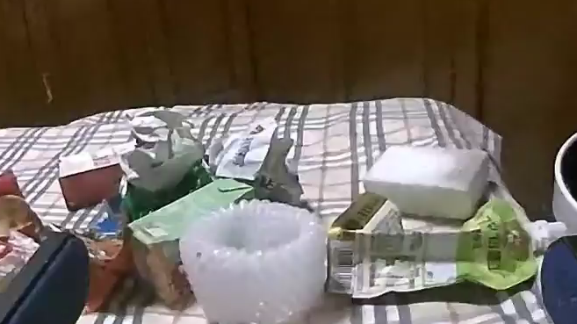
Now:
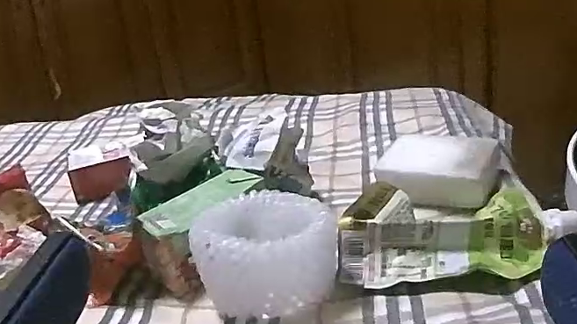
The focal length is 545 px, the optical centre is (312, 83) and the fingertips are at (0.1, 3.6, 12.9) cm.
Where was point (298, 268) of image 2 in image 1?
[288, 277]
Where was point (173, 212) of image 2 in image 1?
[164, 221]
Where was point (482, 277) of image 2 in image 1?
[470, 288]
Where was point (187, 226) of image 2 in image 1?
[178, 234]
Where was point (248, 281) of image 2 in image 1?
[238, 290]
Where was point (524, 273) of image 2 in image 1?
[512, 284]
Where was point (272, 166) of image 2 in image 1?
[263, 175]
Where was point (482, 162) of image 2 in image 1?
[471, 174]
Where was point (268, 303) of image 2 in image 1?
[258, 312]
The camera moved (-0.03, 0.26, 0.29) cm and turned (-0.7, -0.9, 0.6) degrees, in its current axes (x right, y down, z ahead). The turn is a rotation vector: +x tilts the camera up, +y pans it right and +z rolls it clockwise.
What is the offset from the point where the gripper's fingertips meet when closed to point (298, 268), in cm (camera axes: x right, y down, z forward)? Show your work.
In image 1: (288, 277)
Lens distortion: small
Corrected for the turn = (288, 277) rotated by (0.7, 0.9, -0.6) degrees = (299, 270)
Parallax in y = 270 - 268 = 2 px, too small to triangulate
Depth ≈ 26.3 cm
Right of the camera ≈ -0.7 cm
Down from the camera ≈ 9.3 cm
Offset = (right, down, depth) - fingertips = (-0.7, 9.3, 26.3) - (0.1, 3.6, 12.9) = (-0.8, 5.7, 13.4) cm
Would the fingertips close on that exact spot? no
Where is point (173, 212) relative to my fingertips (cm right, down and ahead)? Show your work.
In image 1: (164, 221)
Lens distortion: small
Corrected for the turn = (164, 221) rotated by (0.7, 0.9, -0.6) degrees = (175, 215)
Parallax in y = 215 - 212 = 3 px, too small to triangulate
Depth ≈ 31.8 cm
Right of the camera ≈ -8.5 cm
Down from the camera ≈ 7.9 cm
Offset = (right, down, depth) - fingertips = (-8.5, 7.9, 31.8) - (0.1, 3.6, 12.9) = (-8.6, 4.3, 18.9) cm
Would the fingertips close on that exact spot? no
